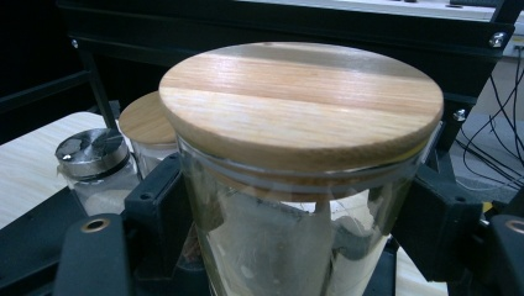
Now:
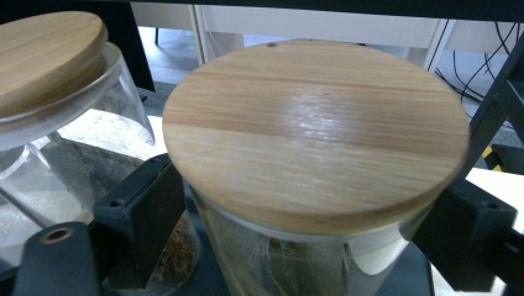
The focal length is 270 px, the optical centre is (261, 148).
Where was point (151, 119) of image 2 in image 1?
hidden
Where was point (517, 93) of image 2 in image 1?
[437, 157]
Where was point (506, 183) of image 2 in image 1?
hidden
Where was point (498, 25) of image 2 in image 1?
[497, 91]
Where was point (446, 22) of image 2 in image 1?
hidden
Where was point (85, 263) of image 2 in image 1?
on the gripper
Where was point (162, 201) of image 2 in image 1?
on the gripper
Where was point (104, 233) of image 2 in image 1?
on the gripper
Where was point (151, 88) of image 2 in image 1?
hidden
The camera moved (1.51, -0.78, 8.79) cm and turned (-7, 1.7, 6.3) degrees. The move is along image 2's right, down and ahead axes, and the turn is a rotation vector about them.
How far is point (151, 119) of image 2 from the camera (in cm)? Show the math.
In image 1: hidden, so can't triangulate
Estimated depth ~ 35.2 cm
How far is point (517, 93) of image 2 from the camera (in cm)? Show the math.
In image 1: (437, 157)
Lens distortion: small
Without the rotation = (437, 157) rotated by (7, -1.7, -6.3) degrees = (425, 105)
Parallax in x = 425 - 517 = -92 px
Pixels from centre = 425 - 261 = 164 px
Depth = (focal length * move right - pixels from centre * move ahead) / parallax = (270 * 1.51 - 164 * 8.79) / (-92) = (407.7 - 1441.56) / (-92) = -1033.86 / (-92) = 11.2 cm
